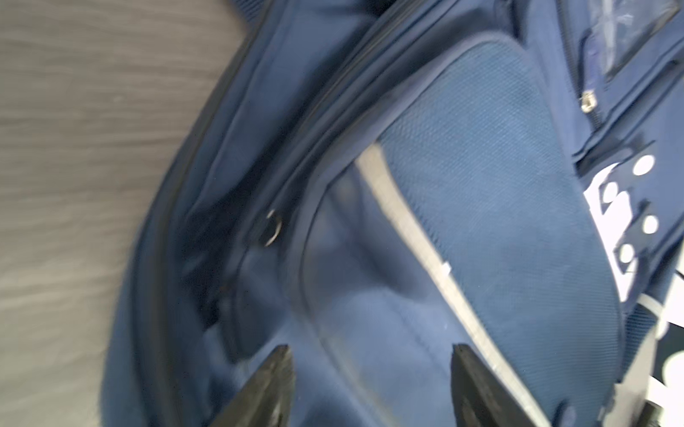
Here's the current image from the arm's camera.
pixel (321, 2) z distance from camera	110 mm
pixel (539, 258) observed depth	149 mm
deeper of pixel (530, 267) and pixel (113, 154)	pixel (530, 267)
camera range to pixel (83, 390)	120 mm
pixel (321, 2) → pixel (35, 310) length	147 mm
